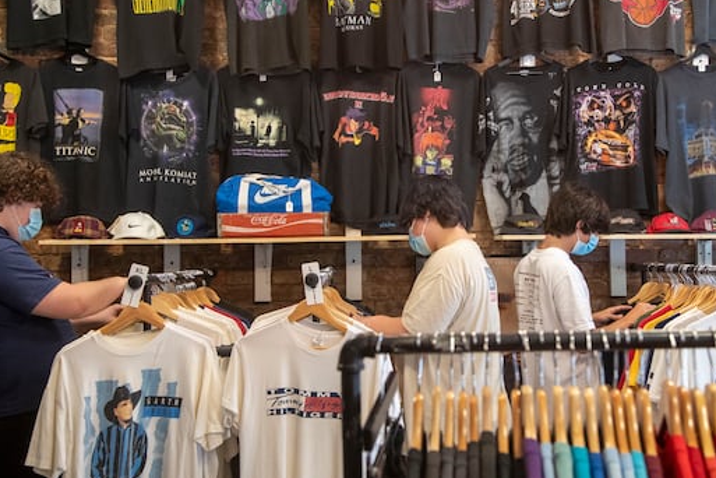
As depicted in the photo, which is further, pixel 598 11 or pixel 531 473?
pixel 598 11

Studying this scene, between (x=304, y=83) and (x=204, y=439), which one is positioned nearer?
(x=204, y=439)

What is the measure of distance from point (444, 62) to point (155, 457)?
263cm

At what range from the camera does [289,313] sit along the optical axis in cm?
221

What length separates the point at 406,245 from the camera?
4145mm

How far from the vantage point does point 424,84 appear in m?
3.99

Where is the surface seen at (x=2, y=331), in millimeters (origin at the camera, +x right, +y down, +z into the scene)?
(-1094, 285, 2202)

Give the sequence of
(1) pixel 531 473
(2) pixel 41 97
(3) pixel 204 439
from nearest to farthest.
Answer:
(1) pixel 531 473, (3) pixel 204 439, (2) pixel 41 97

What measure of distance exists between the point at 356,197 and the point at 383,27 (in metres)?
0.93

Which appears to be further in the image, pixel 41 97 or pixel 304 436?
pixel 41 97

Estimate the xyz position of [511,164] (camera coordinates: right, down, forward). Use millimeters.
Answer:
(841, -409, 3971)

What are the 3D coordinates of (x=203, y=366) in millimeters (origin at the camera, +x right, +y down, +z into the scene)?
(-468, 386, 2174)

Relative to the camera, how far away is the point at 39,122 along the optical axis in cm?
381

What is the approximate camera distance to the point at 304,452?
6.95 feet

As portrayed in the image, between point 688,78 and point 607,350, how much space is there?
3170 mm

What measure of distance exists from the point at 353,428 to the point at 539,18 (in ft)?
10.4

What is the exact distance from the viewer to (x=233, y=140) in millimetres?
3933

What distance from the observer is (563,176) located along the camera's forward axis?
3.98m

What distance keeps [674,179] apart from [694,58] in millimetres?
710

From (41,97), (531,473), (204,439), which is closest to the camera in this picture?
(531,473)

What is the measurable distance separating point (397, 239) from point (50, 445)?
214 centimetres

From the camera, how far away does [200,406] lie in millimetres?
2133

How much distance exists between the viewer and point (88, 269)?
4.01 meters
